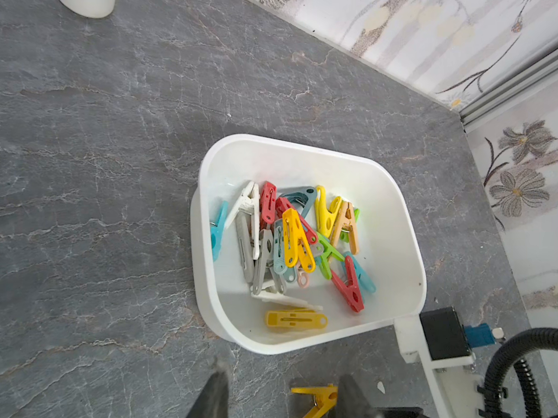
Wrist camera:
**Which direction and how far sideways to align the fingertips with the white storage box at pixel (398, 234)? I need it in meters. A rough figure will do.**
Right 0.13m

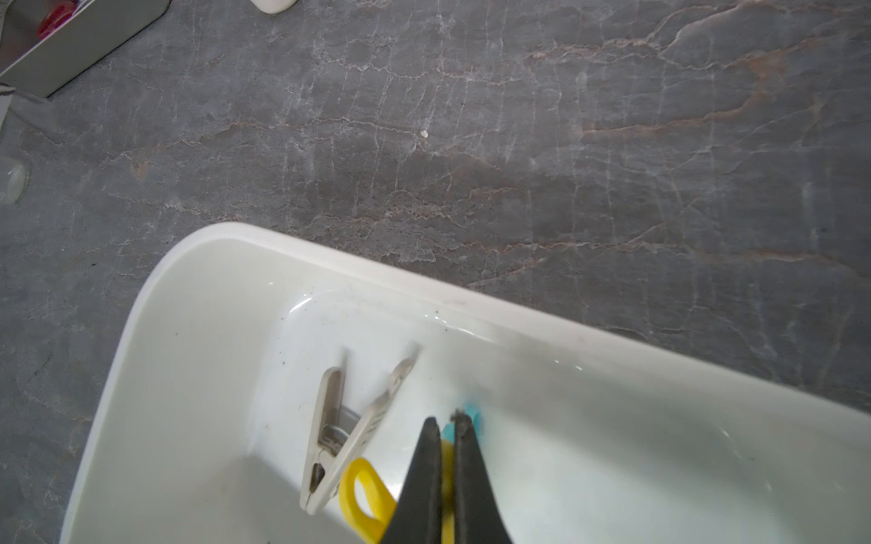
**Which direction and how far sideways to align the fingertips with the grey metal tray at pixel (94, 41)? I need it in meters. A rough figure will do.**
Left 0.31m

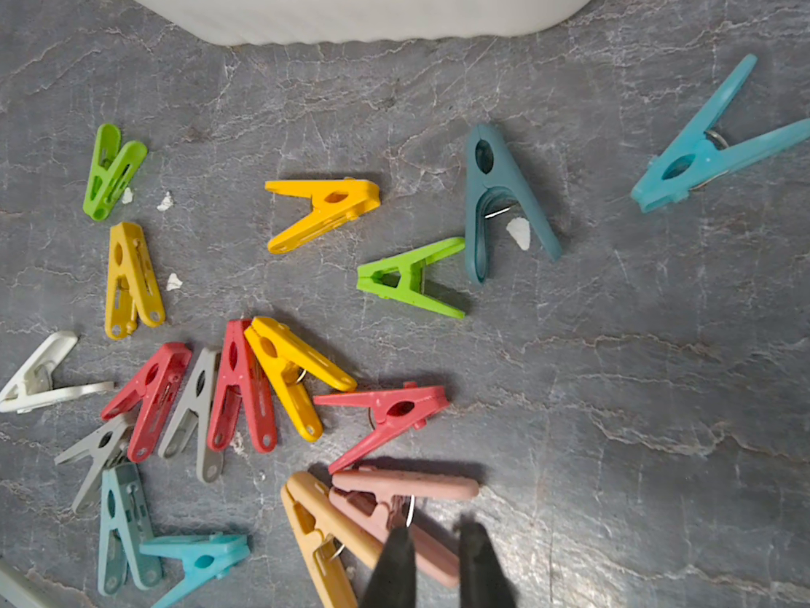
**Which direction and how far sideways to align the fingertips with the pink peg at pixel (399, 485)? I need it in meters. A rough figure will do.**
Left 0.01m

